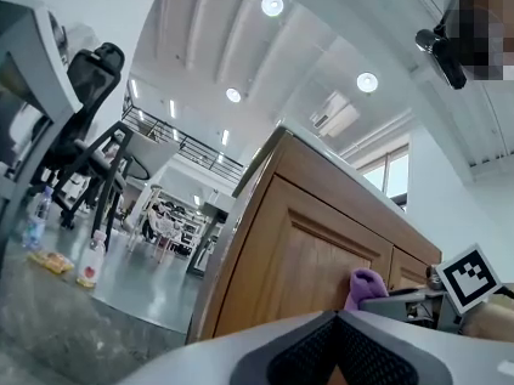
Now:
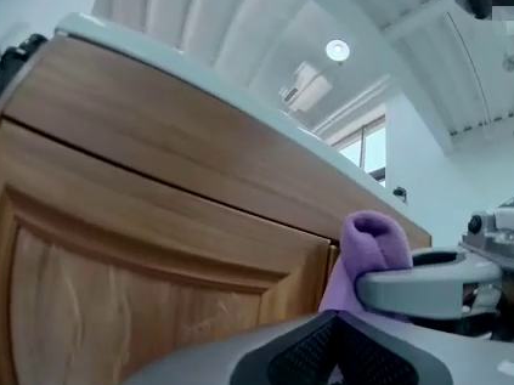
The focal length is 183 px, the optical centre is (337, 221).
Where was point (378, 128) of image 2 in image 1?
[401, 155]
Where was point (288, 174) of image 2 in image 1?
[380, 216]
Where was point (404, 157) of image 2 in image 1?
[424, 185]
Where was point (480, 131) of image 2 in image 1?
[497, 164]
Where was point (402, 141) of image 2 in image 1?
[424, 170]
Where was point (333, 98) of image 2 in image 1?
[360, 126]
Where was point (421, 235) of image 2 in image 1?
[433, 250]
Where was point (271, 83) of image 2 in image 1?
[303, 108]
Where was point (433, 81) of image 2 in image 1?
[454, 118]
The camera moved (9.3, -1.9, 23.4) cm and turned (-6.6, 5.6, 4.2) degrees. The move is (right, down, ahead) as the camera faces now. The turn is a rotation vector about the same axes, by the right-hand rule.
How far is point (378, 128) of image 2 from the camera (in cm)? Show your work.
Match in image 1: (401, 155)
Lens distortion: too large to triangulate
Depth by eye ≈ 490.1 cm
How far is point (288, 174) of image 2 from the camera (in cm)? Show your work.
Match in image 1: (380, 216)
Lens distortion: small
With the camera's turn undone = (380, 216) rotated by (6.6, -5.6, -4.2) degrees = (361, 193)
Shift in x = 361 − 288 = 73 px
Pixels from centre = 361 − 337 = 24 px
Depth = (focal length × move right − pixels from centre × move ahead) ÷ shift = (183 × 9.3 − 24 × 23.4) ÷ 73 = (1701.9 − 561.6) ÷ 73 = 1140.3 ÷ 73 = 15.6 cm
